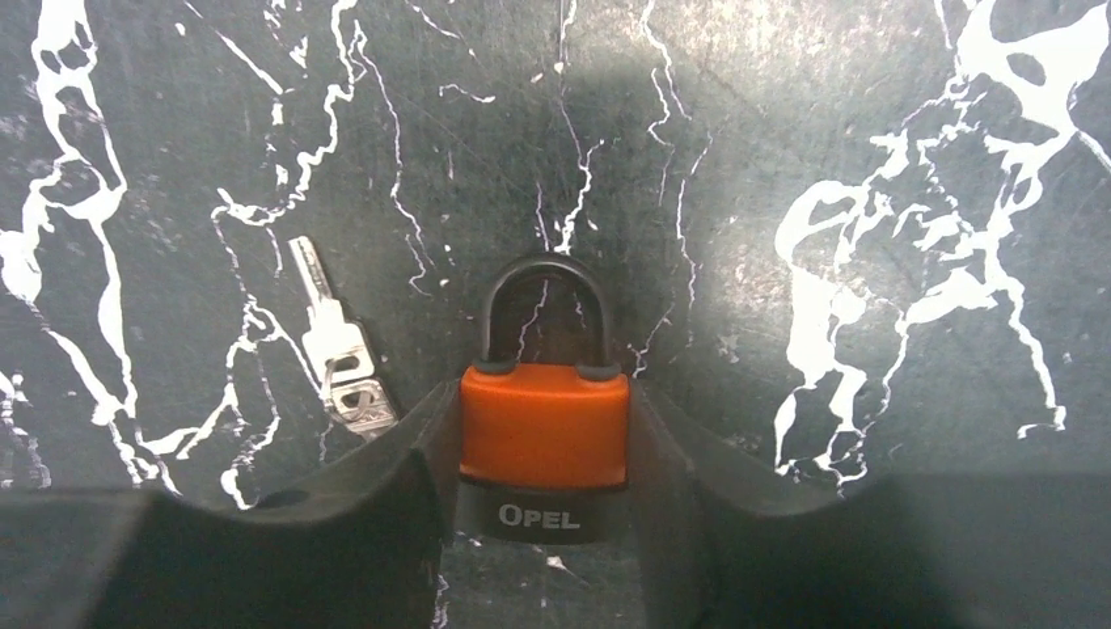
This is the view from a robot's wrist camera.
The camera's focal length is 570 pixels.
- camera-to-padlock distance: 132 millimeters.
- max dimension of the padlock: 70 millimeters.
- the padlock measured width: 39 millimeters.
